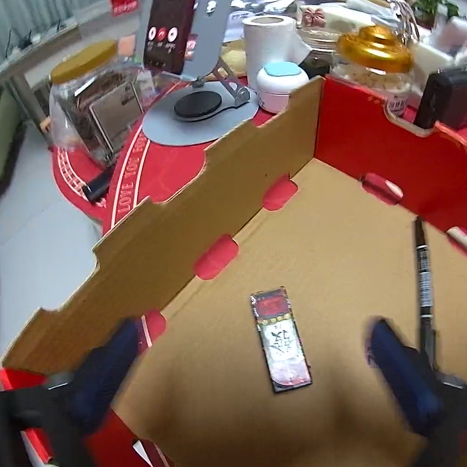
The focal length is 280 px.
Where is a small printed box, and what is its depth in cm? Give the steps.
Pixel: (282, 339)
Edges: (261, 345), (299, 335)
Size in the image = sqrt((299 - 261)**2 + (345 - 335)**2) = 39 px
Real size ~ 2.4 cm
Depth = focal length * real size / size in the image = 280 * 2.4 / 39 = 17.2 cm
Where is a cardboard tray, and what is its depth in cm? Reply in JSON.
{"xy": [180, 222], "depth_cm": 15.9}
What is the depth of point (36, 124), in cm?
84.4
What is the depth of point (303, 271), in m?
0.199
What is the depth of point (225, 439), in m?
0.142
